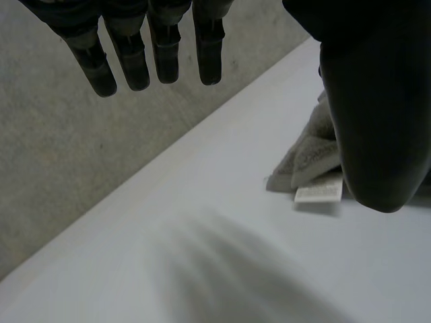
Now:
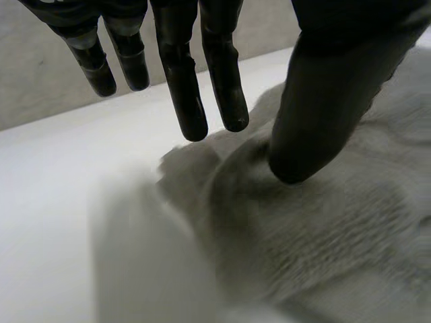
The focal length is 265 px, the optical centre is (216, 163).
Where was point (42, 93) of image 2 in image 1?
[107, 170]
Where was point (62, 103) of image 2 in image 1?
[124, 172]
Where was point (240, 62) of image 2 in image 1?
[251, 82]
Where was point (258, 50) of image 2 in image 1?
[262, 68]
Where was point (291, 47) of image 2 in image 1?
[287, 55]
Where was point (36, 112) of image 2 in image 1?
[107, 187]
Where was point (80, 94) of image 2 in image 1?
[136, 159]
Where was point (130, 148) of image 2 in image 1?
[209, 187]
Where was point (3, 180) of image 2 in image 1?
[123, 246]
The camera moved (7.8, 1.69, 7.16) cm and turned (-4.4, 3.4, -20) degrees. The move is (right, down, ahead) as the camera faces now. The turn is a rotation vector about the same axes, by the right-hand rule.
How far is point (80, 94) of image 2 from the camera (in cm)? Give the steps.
Same point in image 1: (136, 159)
Lens distortion: small
Corrected for the turn = (136, 159) rotated by (4.4, -3.4, 20) degrees = (128, 108)
Disparity in x = 128 - 80 = 48 px
Pixels from centre = 128 - 216 = -88 px
Depth = (focal length * move right - pixels from centre * move ahead) / disparity = (265 * 7.8 - (-88) * 7.16) / 48 = (2067 - (-630.08)) / 48 = 2697.08 / 48 = 56.2 cm
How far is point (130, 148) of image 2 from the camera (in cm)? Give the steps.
Same point in image 1: (209, 187)
Lens distortion: small
Corrected for the turn = (209, 187) rotated by (4.4, -3.4, 20) degrees = (189, 160)
Disparity in x = 189 - 130 = 59 px
Pixels from centre = 189 - 216 = -27 px
Depth = (focal length * move right - pixels from centre * move ahead) / disparity = (265 * 7.8 - (-27) * 7.16) / 59 = (2067 - (-193.32)) / 59 = 2260.32 / 59 = 38.3 cm
